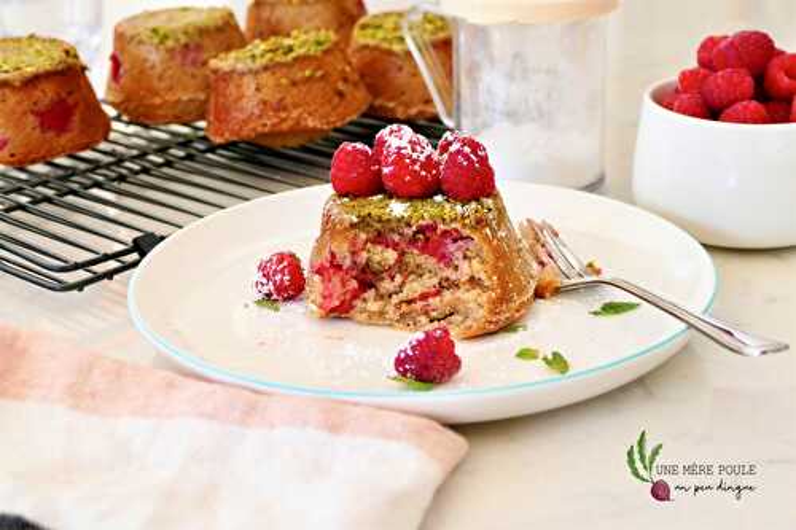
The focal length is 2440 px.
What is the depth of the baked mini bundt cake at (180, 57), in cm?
100.9
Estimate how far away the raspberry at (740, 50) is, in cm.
86.4
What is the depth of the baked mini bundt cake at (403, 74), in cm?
100.6
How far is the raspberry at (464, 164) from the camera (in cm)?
80.2
